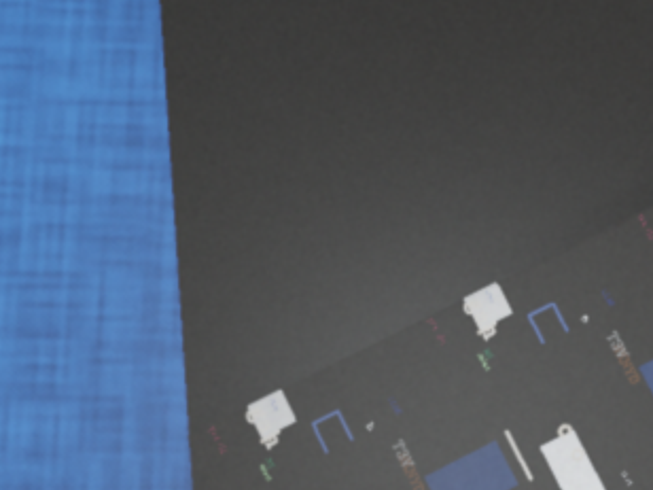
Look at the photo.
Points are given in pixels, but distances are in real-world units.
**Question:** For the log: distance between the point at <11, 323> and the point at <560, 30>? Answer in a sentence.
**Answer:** The point at <11, 323> and the point at <560, 30> are 7.1 inches apart.

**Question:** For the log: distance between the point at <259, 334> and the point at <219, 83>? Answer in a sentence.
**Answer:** The point at <259, 334> and the point at <219, 83> are 3.0 inches apart.

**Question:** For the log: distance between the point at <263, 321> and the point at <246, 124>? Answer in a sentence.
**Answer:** The point at <263, 321> and the point at <246, 124> are 2.3 inches apart.

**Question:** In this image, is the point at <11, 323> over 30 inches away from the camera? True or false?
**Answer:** false

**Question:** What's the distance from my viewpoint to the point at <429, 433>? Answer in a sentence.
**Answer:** The camera is separated from the point at <429, 433> by 10.3 inches.

